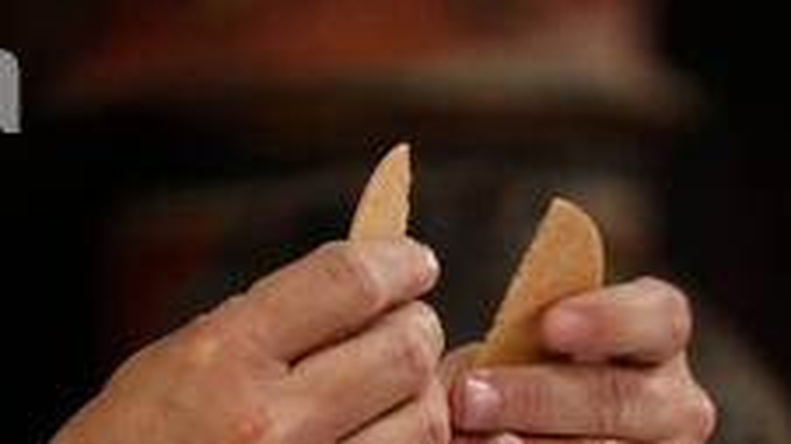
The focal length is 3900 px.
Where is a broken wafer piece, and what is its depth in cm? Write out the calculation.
Pixel: (544, 284)
Endpoints: (491, 365), (586, 215)
Apparent size = sqrt((586 - 491)**2 + (365 - 215)**2) = 178 px
True size ~ 6.0 cm
Depth = focal length * true size / apparent size = 3900 * 6.0 / 178 = 131.5 cm
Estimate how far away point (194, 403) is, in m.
1.21
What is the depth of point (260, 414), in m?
1.22
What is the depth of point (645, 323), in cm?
134.2
